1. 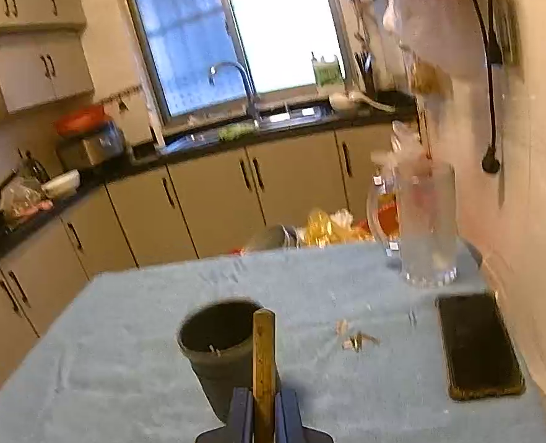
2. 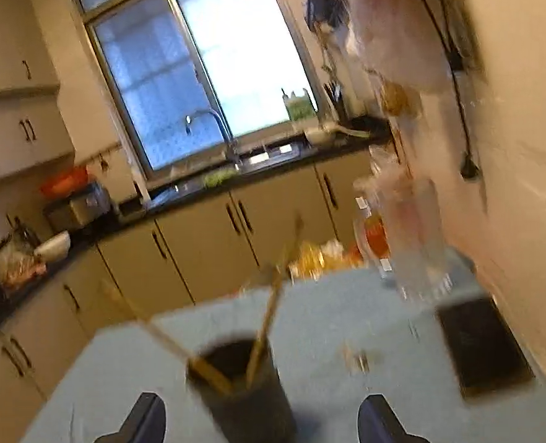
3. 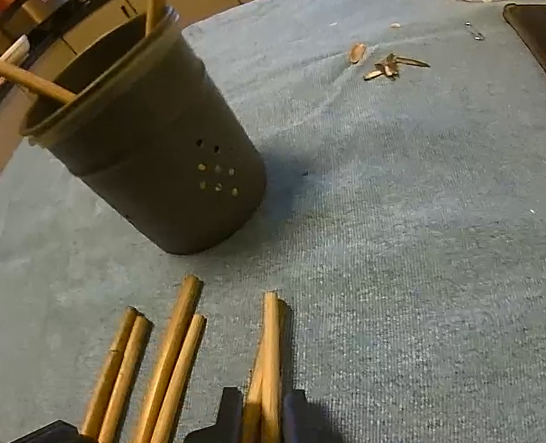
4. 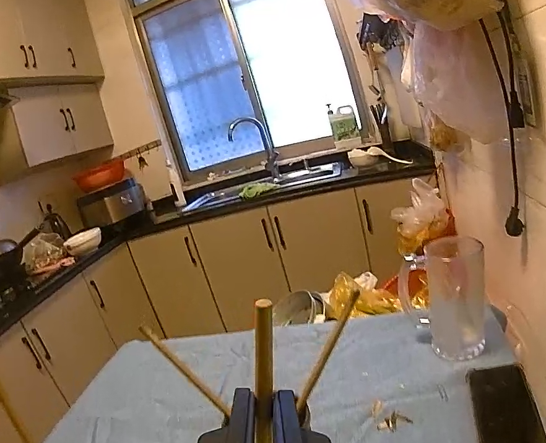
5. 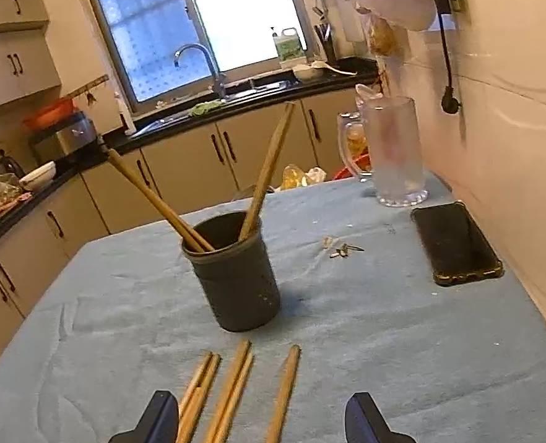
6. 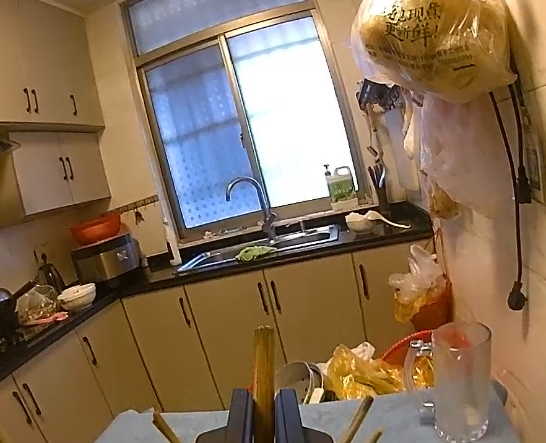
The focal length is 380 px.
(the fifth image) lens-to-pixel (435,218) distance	0.46 m
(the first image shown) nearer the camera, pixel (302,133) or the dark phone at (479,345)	the dark phone at (479,345)
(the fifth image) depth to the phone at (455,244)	0.40 m
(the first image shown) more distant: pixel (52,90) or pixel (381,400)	pixel (52,90)
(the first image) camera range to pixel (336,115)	1.51 m
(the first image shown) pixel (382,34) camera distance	1.54 m
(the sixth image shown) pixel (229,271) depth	1.56 m
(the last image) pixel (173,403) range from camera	1.74 m
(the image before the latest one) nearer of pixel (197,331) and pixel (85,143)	pixel (197,331)
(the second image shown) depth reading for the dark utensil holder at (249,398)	0.29 m
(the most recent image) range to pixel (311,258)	1.49 m
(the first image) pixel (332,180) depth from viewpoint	1.53 m
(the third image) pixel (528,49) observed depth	0.19 m
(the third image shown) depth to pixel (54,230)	0.27 m
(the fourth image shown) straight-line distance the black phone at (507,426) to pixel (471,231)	0.80 m
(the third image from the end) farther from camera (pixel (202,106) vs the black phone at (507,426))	pixel (202,106)
